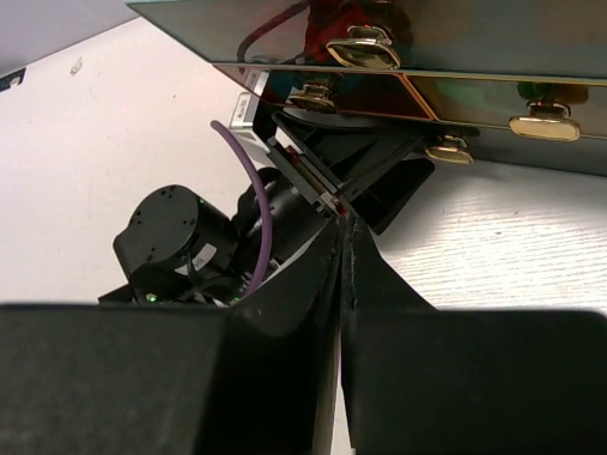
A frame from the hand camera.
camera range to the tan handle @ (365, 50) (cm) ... 24.7
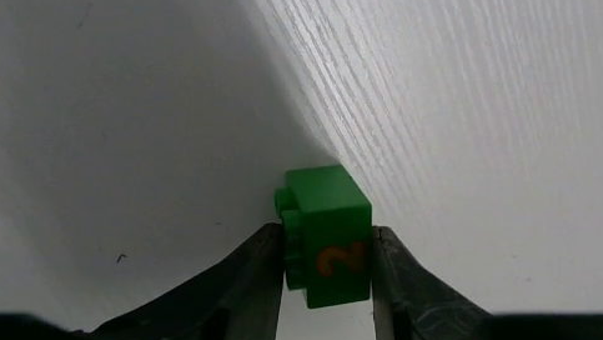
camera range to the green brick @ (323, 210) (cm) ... 13.1
